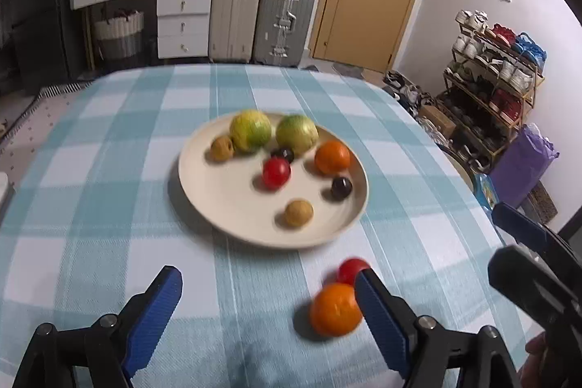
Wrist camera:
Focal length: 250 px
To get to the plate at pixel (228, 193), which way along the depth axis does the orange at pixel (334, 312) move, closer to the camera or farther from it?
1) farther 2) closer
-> 1) farther
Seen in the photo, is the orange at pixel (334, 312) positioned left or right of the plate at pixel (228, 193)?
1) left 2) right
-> 2) right
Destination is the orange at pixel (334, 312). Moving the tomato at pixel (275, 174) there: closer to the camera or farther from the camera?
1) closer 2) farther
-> 1) closer
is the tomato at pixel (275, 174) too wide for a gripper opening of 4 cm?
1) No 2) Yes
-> 1) No
